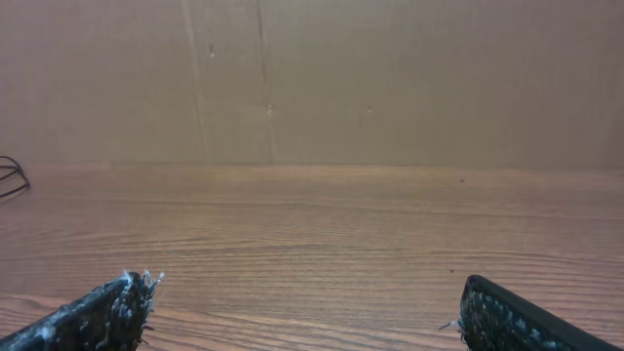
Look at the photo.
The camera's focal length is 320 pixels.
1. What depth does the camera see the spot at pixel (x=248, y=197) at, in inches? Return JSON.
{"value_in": 21.3}
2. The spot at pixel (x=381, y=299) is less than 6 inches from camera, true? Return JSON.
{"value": false}
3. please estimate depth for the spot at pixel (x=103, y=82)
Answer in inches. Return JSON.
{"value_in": 25.3}
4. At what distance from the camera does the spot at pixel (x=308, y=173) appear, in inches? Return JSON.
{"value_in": 24.5}
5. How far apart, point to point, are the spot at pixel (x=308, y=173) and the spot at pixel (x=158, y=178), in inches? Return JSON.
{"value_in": 11.7}
